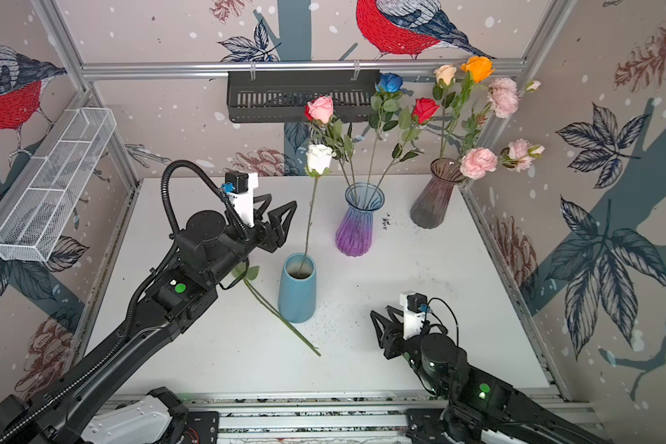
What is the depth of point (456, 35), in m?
0.929
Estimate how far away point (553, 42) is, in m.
0.889
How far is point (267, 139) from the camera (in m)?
1.170
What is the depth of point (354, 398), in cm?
81.2
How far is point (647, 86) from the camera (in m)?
0.633
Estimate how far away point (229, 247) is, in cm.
49.8
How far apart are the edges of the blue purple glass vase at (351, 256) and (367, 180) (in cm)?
24.1
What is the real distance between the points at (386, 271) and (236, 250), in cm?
58.6
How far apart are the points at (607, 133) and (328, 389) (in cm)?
80.3
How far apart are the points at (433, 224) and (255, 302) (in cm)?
59.6
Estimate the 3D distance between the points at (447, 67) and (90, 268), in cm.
113.5
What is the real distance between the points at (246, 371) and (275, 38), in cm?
85.2
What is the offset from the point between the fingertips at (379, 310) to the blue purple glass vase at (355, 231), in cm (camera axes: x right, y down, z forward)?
0.5, -16.3, 29.2
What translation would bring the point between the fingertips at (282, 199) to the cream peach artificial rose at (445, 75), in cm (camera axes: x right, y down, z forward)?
42.0, -32.7, 23.4
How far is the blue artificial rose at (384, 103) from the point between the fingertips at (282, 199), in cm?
39.2
